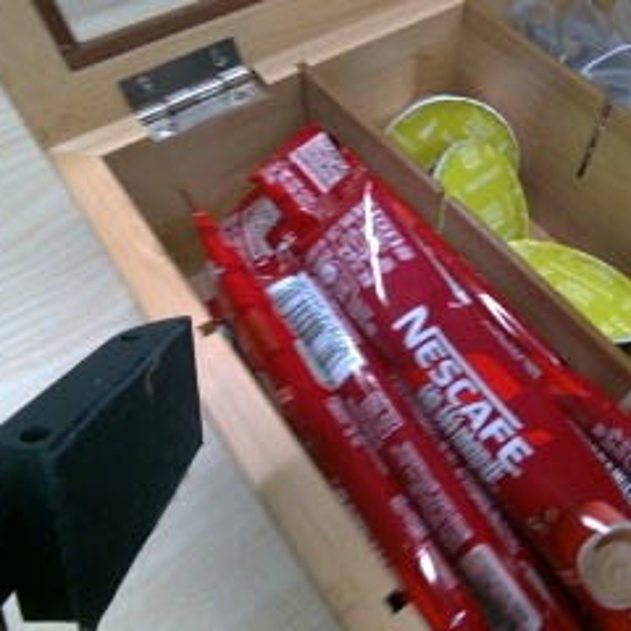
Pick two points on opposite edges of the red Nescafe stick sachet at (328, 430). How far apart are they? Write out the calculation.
Physical size ≈ 1.1 cm
Edges: (306, 445), (348, 417)
Size in the image = sqrt((348 - 306)^2 + (445 - 417)^2) = 50 px
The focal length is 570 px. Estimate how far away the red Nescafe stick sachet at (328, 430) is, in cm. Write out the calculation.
Depth = focal length * physical size / size in the image = 570 * 1.1 / 50 = 12.5 cm
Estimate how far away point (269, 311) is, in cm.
12.7
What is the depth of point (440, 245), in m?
0.156
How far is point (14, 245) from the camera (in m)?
0.235
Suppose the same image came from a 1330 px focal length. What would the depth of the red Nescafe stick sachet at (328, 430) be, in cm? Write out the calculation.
Depth = focal length * physical size / size in the image = 1330 * 1.1 / 50 = 29.3 cm
